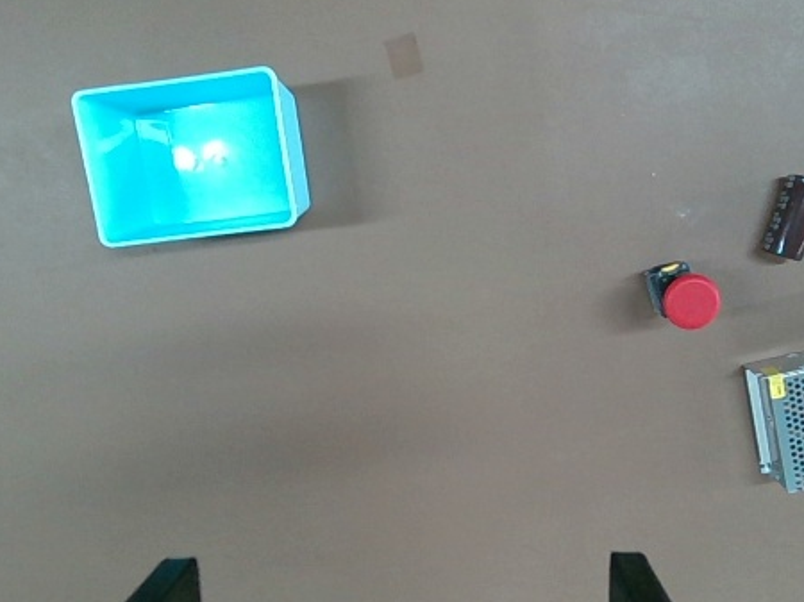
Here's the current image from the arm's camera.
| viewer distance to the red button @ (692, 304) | 475 mm |
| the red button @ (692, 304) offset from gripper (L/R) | right by 175 mm |
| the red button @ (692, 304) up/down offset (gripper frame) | up by 38 mm |
